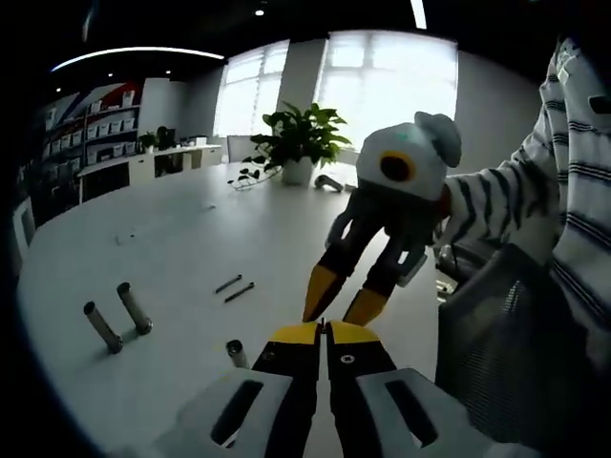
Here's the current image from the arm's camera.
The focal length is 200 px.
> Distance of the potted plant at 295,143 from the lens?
I'd estimate 74.1 cm.
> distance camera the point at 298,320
That's 23.5 cm.
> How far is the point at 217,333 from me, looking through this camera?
Roughly 19.1 cm.
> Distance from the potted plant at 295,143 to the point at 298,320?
My estimate is 68.9 cm.
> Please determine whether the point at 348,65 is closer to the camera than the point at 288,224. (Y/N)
N
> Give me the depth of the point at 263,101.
Depth: 274.4 cm.
